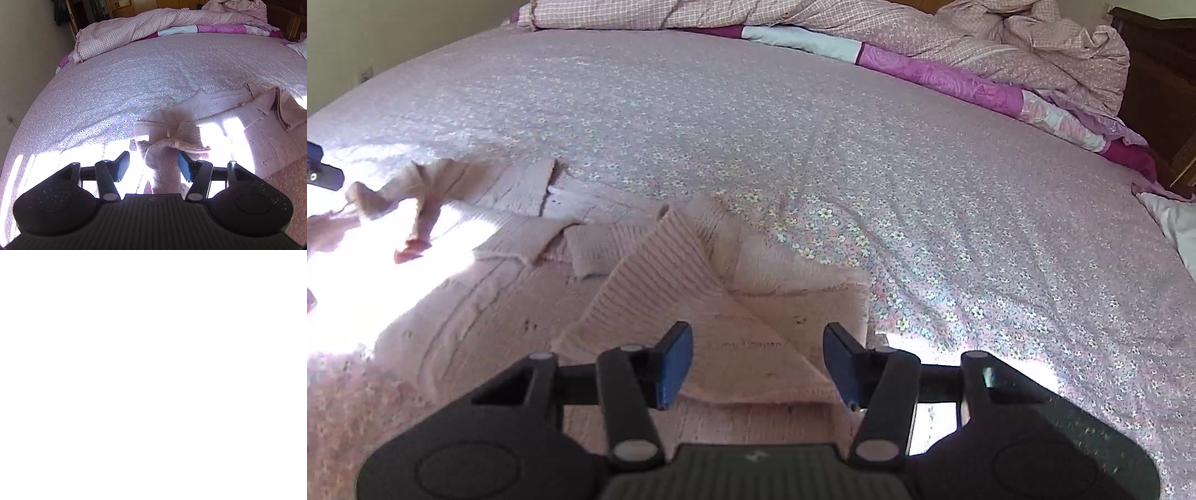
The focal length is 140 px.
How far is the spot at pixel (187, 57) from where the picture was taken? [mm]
536 millimetres
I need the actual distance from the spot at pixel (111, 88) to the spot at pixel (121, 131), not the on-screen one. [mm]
208 millimetres
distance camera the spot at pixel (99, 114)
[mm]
372 millimetres
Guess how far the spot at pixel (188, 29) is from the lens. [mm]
848 millimetres
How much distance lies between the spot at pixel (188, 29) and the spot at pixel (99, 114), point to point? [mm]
881 millimetres
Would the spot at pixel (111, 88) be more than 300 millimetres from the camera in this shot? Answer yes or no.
yes
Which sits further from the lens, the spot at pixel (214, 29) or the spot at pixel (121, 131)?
the spot at pixel (214, 29)
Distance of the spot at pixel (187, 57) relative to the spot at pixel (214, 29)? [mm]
592 millimetres
